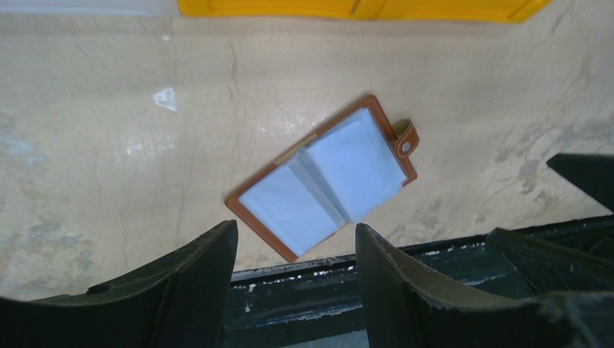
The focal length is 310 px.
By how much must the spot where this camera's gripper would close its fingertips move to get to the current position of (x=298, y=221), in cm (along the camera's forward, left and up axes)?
(14.9, 0.5, -1.8)

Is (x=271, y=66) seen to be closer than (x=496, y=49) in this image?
Yes

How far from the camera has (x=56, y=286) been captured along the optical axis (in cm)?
28.1

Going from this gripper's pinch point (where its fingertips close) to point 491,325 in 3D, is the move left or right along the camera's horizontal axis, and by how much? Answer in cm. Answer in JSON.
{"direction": "right", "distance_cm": 3.3}

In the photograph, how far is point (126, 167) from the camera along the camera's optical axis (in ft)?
0.80

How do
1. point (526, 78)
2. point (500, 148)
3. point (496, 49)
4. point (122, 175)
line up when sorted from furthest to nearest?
point (500, 148)
point (526, 78)
point (496, 49)
point (122, 175)

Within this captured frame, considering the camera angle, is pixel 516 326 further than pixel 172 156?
No

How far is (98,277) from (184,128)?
17.0 cm

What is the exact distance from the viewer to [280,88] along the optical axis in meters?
0.24

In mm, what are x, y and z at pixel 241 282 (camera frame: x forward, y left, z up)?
(328, 74, -111)

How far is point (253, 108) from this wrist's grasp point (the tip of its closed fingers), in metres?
0.13

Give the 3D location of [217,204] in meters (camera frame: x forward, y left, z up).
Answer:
(0.279, 0.085, -0.024)

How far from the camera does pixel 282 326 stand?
1.198 feet

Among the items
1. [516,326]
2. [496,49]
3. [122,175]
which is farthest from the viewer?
[496,49]

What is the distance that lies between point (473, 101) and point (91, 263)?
381mm

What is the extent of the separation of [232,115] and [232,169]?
4.7 cm

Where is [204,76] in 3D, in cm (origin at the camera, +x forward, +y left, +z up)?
(22.7, 7.9, 7.3)

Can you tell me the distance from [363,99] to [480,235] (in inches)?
9.72

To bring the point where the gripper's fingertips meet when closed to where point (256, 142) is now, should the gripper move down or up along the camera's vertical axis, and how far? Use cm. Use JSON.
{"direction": "up", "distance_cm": 5.3}

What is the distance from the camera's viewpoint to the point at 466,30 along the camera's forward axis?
0.26m

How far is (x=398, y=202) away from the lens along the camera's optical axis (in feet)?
1.07

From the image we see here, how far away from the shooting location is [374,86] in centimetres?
26.0

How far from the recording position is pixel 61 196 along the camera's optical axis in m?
0.24

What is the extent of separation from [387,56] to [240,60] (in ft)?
0.38

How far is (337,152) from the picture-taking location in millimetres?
268

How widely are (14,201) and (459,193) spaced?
0.40 m

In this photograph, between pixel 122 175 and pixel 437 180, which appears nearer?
pixel 122 175
